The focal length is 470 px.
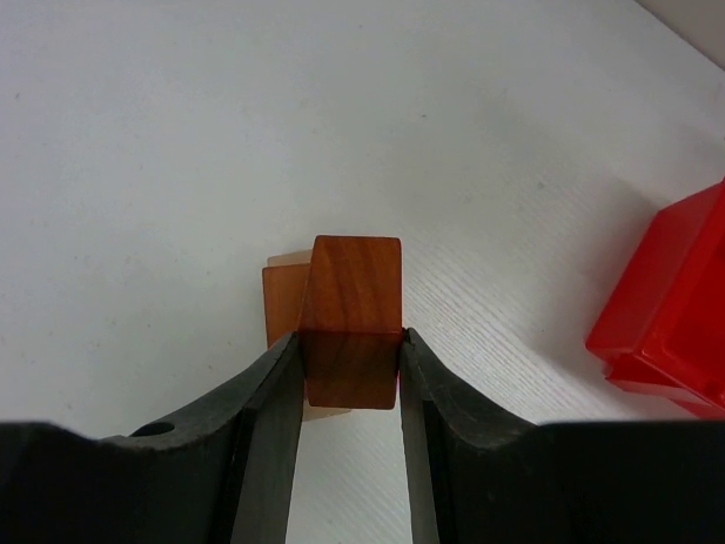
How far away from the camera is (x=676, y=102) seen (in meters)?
0.299

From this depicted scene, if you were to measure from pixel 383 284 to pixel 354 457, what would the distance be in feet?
0.507

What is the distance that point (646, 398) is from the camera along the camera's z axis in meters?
0.268

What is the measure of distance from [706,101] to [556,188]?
0.120 m

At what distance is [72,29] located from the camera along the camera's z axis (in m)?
0.309

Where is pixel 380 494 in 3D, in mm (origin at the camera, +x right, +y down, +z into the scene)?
(10, 125, 260)

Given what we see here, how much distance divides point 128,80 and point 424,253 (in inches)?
8.74

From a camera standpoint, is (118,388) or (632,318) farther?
(118,388)

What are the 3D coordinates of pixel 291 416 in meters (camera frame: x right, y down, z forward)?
(-0.018, 0.038, 0.121)

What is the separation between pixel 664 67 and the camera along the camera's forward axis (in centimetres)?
30.4

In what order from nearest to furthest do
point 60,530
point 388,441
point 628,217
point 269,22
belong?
1. point 60,530
2. point 388,441
3. point 628,217
4. point 269,22

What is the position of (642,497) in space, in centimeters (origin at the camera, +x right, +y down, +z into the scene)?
(1.9, 1.5, 3.0)

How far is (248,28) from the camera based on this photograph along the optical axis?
0.309 meters

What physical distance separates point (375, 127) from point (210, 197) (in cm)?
11.2

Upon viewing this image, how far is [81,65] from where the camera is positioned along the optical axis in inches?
12.00

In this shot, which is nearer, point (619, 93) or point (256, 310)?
point (256, 310)

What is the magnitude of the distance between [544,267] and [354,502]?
0.177 meters

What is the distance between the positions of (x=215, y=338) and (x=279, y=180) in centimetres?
10.4

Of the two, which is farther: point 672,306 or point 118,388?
point 118,388

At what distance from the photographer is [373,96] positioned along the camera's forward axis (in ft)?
0.985

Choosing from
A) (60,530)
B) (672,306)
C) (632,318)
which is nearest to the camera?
(60,530)

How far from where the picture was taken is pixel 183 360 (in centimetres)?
27.2

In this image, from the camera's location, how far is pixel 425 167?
292mm
